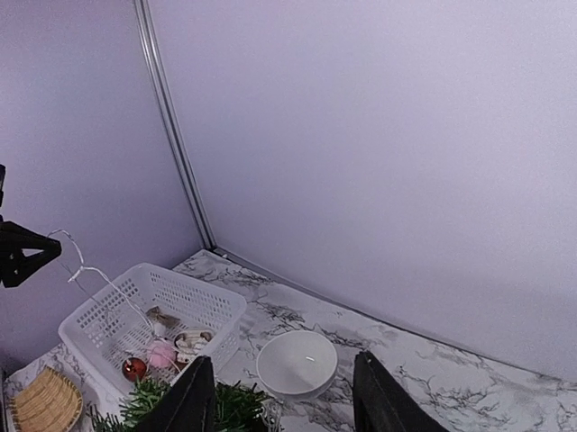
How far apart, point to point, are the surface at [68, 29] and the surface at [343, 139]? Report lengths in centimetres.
68.2 centimetres.
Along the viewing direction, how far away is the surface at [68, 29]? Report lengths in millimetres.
525 millimetres.
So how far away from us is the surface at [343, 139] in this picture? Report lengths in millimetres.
431 millimetres.
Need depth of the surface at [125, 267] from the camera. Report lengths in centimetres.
76.4 centimetres.
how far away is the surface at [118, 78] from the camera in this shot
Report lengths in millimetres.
649 millimetres.
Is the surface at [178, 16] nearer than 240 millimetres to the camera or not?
Nope.
